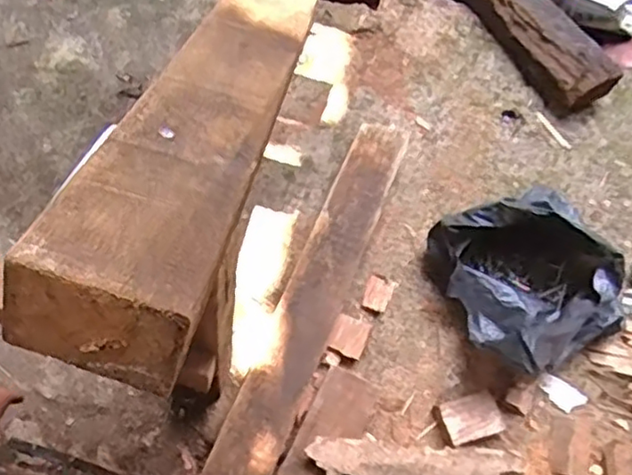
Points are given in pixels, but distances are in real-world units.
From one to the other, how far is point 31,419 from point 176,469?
0.164m

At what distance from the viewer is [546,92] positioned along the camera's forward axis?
2.835 ft

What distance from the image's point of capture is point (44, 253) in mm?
178

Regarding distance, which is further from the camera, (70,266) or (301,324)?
(301,324)

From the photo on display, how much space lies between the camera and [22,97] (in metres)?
0.775

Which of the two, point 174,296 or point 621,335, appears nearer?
point 174,296

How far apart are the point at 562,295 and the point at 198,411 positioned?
0.409m

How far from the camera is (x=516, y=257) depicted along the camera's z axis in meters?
0.762

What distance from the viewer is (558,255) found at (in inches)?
29.83

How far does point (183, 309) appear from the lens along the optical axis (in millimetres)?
181

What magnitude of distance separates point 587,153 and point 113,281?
2.509 ft

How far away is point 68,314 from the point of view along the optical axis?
18.2cm

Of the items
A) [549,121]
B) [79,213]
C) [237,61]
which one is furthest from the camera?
[549,121]

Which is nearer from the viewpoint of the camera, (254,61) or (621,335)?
(254,61)

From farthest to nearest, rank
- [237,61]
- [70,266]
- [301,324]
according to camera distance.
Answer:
1. [301,324]
2. [237,61]
3. [70,266]

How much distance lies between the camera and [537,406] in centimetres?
72.3

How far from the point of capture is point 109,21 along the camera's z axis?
84.4 centimetres

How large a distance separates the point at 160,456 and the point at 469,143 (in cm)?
51.1

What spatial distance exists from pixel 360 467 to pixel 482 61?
52.5 cm

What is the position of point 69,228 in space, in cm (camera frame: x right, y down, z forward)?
(-7.8, -0.3, 19.3)

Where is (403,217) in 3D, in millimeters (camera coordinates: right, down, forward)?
(94, -22, 786)

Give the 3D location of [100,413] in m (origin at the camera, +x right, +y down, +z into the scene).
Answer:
(-0.232, 0.189, 0.658)

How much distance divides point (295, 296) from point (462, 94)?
351mm
